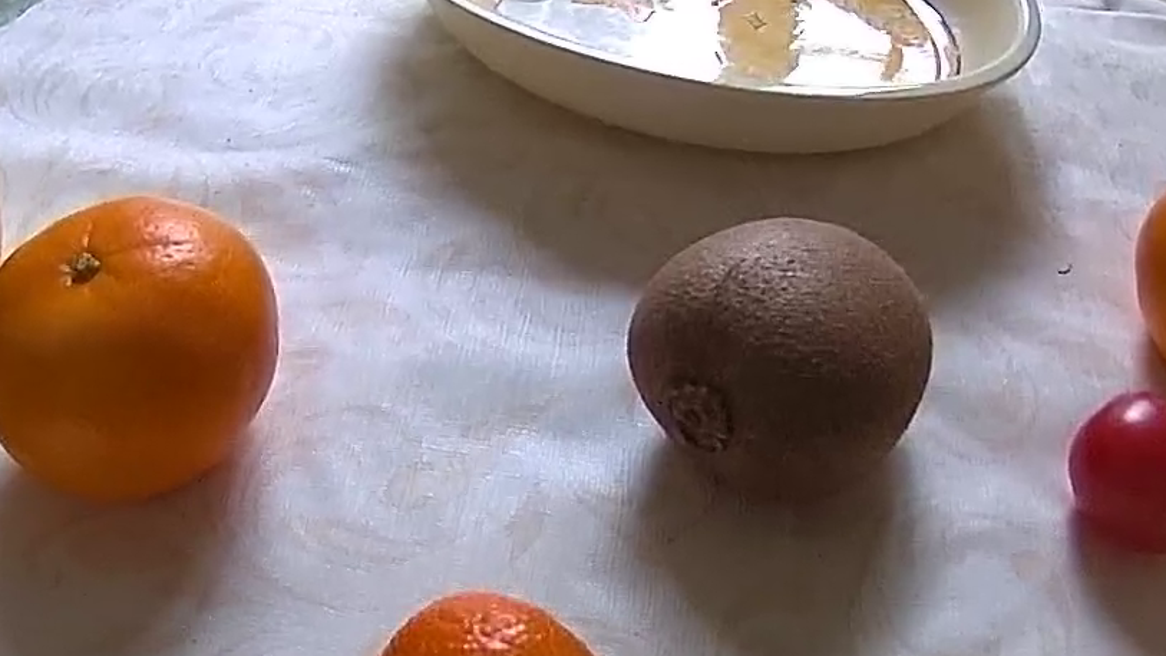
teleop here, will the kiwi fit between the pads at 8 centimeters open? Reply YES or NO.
YES.
